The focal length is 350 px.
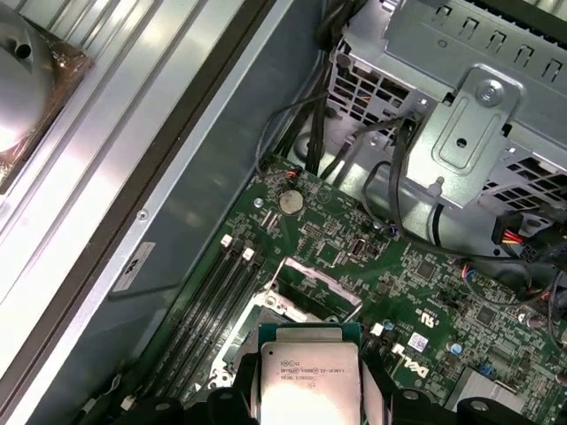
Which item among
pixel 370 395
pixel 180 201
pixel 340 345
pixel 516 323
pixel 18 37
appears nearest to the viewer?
pixel 370 395

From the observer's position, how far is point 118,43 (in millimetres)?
344

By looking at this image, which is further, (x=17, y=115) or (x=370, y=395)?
(x=17, y=115)

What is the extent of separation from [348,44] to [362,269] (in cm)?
16.8

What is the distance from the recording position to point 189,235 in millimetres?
241

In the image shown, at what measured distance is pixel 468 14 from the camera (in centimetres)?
22.0

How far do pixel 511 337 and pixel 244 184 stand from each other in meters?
0.25

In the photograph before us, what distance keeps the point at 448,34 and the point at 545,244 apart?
14.1 cm

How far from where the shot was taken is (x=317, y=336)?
0.16 meters

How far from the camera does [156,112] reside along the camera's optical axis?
338 mm

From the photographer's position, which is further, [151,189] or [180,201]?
[180,201]

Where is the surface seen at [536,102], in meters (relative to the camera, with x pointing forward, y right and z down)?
(0.213, 0.156, -0.071)

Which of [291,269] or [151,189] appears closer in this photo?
[151,189]

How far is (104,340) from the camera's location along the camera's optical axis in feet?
0.70

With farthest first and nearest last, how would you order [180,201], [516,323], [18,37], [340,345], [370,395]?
[18,37] > [516,323] > [180,201] > [340,345] > [370,395]

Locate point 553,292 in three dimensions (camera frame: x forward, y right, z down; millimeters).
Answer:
(265, 207, 57)

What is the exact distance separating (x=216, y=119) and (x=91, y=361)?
0.551ft

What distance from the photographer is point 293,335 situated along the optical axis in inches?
6.17

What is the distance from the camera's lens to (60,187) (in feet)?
1.10

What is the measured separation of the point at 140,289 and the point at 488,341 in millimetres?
263

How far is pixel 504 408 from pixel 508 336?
0.698 ft

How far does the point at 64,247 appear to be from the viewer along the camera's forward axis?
0.33 metres

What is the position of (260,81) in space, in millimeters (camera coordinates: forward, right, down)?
(206, -13, -80)
